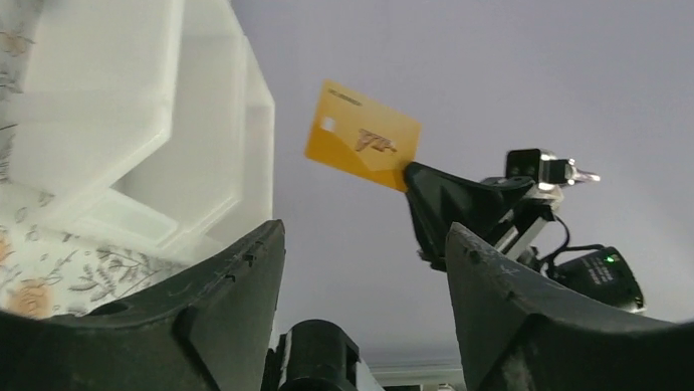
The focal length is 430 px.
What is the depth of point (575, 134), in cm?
67.9
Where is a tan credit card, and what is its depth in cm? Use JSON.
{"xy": [364, 136], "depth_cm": 30.2}
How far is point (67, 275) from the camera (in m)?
0.243
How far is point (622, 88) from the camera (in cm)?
65.7
